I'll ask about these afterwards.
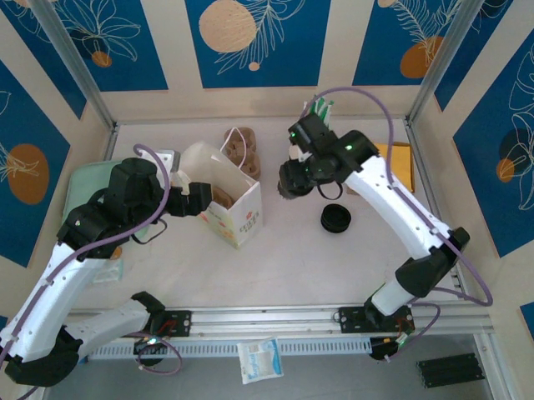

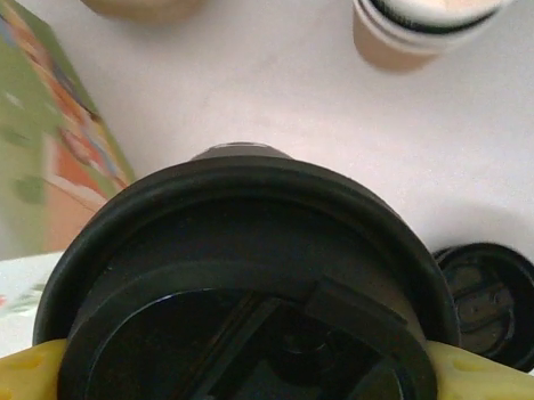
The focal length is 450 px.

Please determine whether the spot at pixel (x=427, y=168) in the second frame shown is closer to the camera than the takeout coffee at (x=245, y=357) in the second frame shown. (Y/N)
N.

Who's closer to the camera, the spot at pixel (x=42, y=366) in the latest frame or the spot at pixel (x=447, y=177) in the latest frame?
It's the spot at pixel (x=42, y=366) in the latest frame.

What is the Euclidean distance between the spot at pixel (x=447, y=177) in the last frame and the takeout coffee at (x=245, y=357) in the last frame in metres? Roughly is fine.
My estimate is 0.31 m.

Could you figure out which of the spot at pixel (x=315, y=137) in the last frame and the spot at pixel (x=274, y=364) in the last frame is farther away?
The spot at pixel (x=315, y=137) in the last frame, I'd say.

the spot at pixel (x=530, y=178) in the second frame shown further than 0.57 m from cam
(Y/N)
N.

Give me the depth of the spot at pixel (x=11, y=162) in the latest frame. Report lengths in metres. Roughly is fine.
Estimated at 0.19 m.

